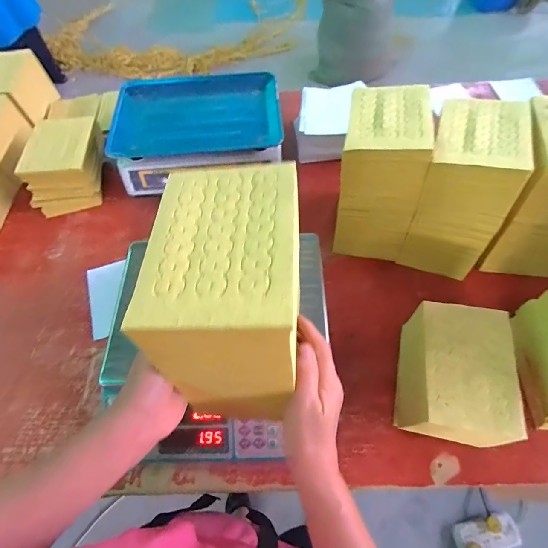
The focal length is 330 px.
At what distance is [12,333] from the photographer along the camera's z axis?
58.4 centimetres

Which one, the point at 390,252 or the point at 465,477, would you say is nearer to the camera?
the point at 465,477

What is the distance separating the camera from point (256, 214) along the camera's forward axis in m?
0.278

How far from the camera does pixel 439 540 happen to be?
1039 millimetres

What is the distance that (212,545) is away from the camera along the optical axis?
295 millimetres

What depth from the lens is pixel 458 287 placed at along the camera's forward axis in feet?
1.837

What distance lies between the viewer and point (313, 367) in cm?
31.8

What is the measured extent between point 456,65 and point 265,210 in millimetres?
2550

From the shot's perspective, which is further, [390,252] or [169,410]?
[390,252]

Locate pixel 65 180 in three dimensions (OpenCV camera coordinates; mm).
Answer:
(-398, -175, 661)

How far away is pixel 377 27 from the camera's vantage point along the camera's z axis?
2.008 metres

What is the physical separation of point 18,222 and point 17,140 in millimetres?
186

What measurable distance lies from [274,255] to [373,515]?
4.414 ft

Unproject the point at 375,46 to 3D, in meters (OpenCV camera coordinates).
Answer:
(0.608, -1.343, 2.095)

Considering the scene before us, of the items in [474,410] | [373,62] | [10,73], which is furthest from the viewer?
[373,62]

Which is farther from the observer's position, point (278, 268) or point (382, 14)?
point (382, 14)

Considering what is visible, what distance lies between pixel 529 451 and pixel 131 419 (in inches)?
19.55

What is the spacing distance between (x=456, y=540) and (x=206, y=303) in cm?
132.8

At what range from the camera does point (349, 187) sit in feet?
1.680

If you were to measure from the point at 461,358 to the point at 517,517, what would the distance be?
114.6 cm

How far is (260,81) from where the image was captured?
2.403ft

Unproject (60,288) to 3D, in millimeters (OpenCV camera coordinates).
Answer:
(-389, 28, 617)

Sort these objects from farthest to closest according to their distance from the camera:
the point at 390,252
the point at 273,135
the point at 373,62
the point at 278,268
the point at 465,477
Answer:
1. the point at 373,62
2. the point at 273,135
3. the point at 390,252
4. the point at 465,477
5. the point at 278,268
